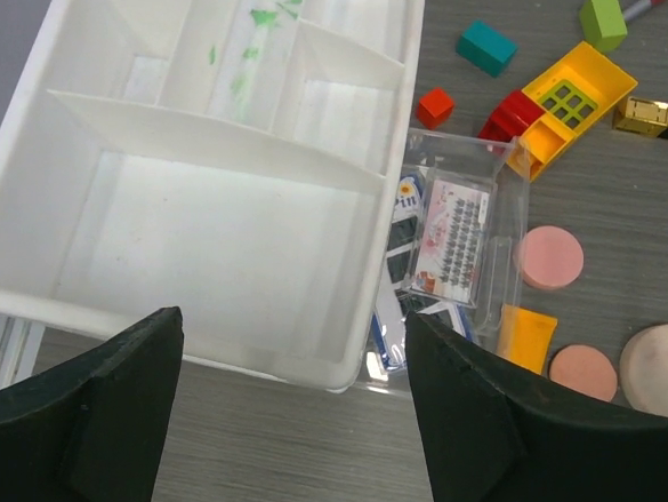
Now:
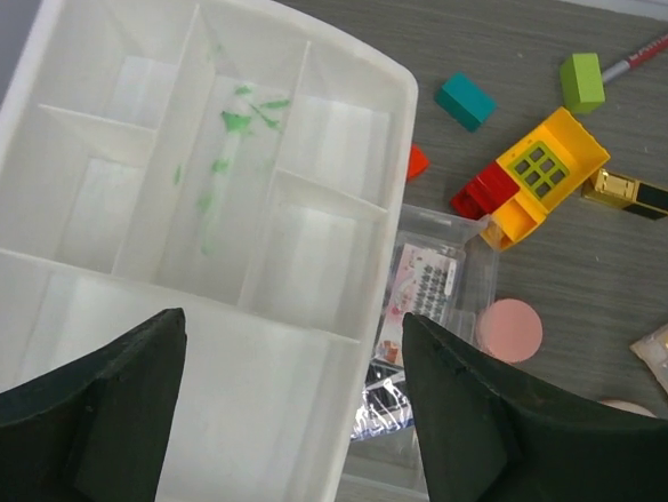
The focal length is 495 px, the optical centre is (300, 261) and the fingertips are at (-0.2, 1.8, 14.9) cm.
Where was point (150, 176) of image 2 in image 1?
[184, 39]
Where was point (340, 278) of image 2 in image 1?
[366, 137]
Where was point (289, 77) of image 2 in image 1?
out of view
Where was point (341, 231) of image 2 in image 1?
[364, 100]
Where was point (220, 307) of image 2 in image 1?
[255, 162]
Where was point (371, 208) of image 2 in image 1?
[390, 62]
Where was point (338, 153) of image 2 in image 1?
[358, 33]
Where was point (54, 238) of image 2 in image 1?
[104, 96]
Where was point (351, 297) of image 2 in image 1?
[376, 153]
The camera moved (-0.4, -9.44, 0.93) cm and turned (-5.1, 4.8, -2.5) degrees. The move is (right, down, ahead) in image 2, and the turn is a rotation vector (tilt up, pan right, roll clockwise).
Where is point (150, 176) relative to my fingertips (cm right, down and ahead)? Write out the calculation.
Match in image 1: (184, 39)
Lens distortion: small
Without the rotation = (184, 39) rotated by (5.1, -4.8, 2.5) degrees = (144, -29)
Parallax in y = -29 - 176 = -205 px
Pixels from centre = -29 - 261 = -290 px
Depth = (focal length · move down - pixels from centre · move ahead) / parallax = (495 · (-9.44) - (-290) · 0.93) / (-205) = (-4672.8 - (-269.7)) / (-205) = -4403.1 / (-205) = 21.5 cm
Right of the camera = (x - centre x) · depth / focal length = (150 - 300) · 21.5 / 495 = -6.5 cm
Down from the camera = (y - centre y) · depth / focal length = (176 - 261) · 21.5 / 495 = -3.7 cm
Offset = (right, down, depth) - fingertips = (-6.5, -3.7, 21.5) - (-0.2, 1.8, 14.9) = (-6.3, -5.5, 6.6) cm
Between the fingers? no
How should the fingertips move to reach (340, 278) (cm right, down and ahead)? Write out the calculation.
Match in image 1: (366, 137)
Lens distortion: small
Without the rotation = (366, 137) rotated by (5.1, -4.8, 2.5) degrees = (332, 92)
Parallax in y = 92 - 278 = -186 px
Pixels from centre = 92 - 261 = -169 px
Depth = (focal length · move down - pixels from centre · move ahead) / parallax = (495 · (-9.44) - (-169) · 0.93) / (-186) = (-4672.8 - (-157.17)) / (-186) = -4515.63 / (-186) = 24.3 cm
Right of the camera = (x - centre x) · depth / focal length = (340 - 300) · 24.3 / 495 = 2.0 cm
Down from the camera = (y - centre y) · depth / focal length = (278 - 261) · 24.3 / 495 = 0.8 cm
Offset = (right, down, depth) - fingertips = (2.0, 0.8, 24.3) - (-0.2, 1.8, 14.9) = (2.2, -1.0, 9.4) cm
Between the fingers? no
